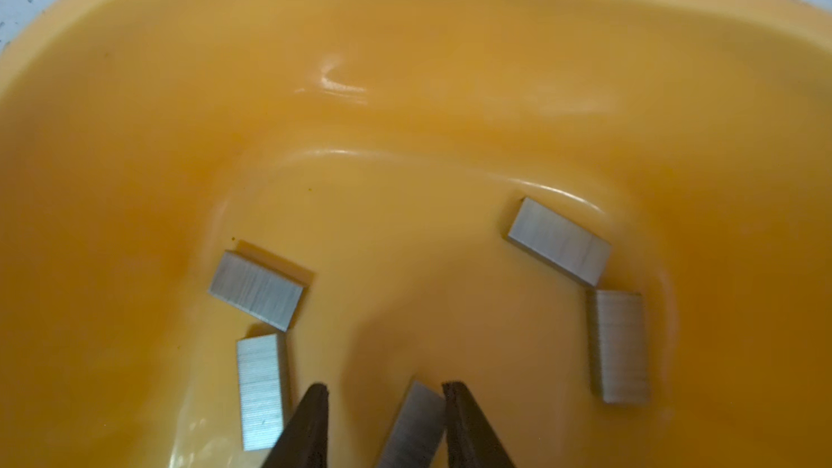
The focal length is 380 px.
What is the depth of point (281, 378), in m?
0.10
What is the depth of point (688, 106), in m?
0.07
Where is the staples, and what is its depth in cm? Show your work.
Position in the image: (257, 291)
Opposite edges: (216, 271), (295, 309)
Span in the image = √((295 − 216)² + (309 − 271)²) = 88 px
True span ≈ 2.6 cm
Distance from the camera = focal length × true span / span in the image = 380 × 2.6 / 88 = 11.2 cm
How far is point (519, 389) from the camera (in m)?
0.10
